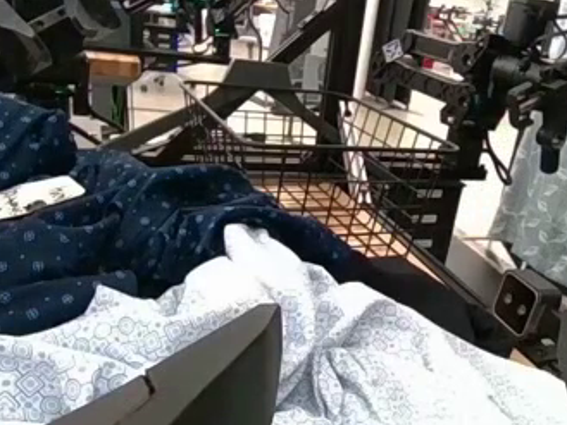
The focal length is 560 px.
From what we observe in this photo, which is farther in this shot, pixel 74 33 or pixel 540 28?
pixel 540 28

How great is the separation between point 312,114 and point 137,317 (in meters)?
0.660

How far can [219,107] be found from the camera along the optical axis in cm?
85.0

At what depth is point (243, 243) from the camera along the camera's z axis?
1.166 ft

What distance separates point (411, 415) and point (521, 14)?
2.159 feet

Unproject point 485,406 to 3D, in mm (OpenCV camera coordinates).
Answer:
(108, 105, 282)

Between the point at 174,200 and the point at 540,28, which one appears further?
the point at 540,28

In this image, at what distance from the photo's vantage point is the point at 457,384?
29.7cm

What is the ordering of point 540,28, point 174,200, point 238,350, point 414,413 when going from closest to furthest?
point 238,350, point 414,413, point 174,200, point 540,28

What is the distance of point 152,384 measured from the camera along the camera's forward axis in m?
0.075

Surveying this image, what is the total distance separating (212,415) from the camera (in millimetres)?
72

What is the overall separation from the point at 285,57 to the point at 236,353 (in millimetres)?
822

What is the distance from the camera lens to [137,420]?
6.5 centimetres

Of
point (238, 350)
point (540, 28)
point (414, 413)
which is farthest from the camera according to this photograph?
point (540, 28)

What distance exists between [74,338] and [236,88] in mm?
633

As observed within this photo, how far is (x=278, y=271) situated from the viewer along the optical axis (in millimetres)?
329

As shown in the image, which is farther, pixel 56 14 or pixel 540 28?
pixel 540 28

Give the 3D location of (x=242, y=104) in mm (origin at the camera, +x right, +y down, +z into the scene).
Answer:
(-57, -158, 852)

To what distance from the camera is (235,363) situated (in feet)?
0.262

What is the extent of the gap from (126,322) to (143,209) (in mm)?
156

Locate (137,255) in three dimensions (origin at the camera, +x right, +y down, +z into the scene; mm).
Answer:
(-95, 29, 388)

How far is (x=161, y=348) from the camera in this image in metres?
0.258

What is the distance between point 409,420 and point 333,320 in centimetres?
7.4
